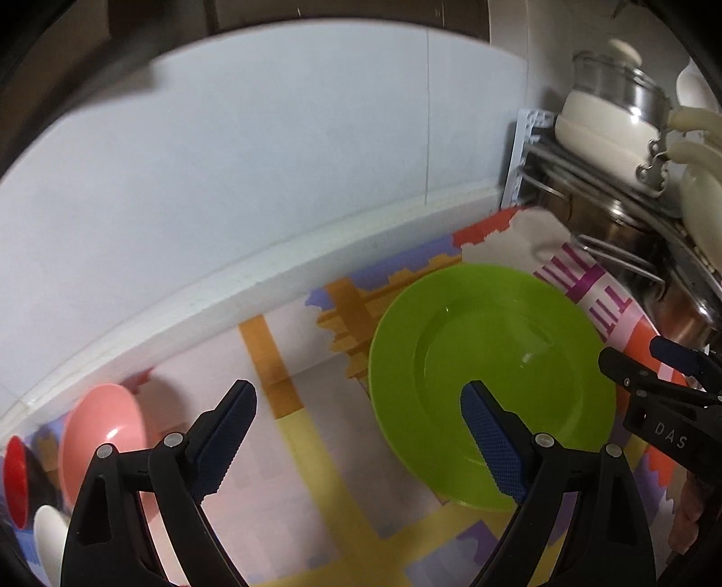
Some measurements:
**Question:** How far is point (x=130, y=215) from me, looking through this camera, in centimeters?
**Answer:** 13.9 cm.

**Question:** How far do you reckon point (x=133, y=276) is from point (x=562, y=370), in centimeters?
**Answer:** 36.0 cm.

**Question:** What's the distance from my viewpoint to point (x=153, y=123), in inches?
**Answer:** 4.3 in.

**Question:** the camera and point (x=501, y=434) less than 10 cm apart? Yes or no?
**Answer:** Yes.

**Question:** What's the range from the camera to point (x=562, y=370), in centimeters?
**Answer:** 18.2 cm.

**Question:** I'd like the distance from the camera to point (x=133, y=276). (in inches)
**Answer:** 6.6 in.

